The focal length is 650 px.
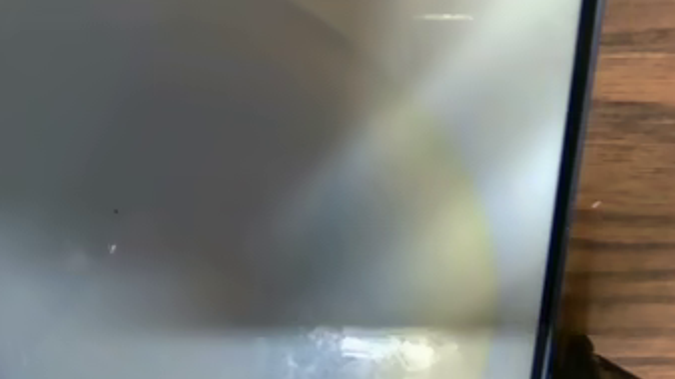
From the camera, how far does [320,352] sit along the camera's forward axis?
8.6 centimetres

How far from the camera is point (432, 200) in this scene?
0.08m

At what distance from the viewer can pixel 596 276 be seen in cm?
9.4

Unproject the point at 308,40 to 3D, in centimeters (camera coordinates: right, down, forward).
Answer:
(-0.3, -1.6, 6.7)

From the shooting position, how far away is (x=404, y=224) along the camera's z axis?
0.08 m

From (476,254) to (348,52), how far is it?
0.098 feet

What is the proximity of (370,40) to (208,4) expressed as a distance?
1.7 cm

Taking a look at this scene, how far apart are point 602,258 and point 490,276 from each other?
0.066 ft

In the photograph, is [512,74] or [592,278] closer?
[512,74]

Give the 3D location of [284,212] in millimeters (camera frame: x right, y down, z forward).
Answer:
(-6, 3, 76)

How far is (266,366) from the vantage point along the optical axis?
0.09m

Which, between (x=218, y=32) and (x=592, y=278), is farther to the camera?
(x=592, y=278)

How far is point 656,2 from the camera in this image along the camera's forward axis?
0.08 m

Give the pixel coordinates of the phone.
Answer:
(240, 152)

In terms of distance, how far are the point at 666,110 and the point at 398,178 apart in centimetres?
3.5

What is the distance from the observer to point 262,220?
0.252 ft

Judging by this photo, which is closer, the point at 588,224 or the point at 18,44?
the point at 18,44

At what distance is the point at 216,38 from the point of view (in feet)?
0.22
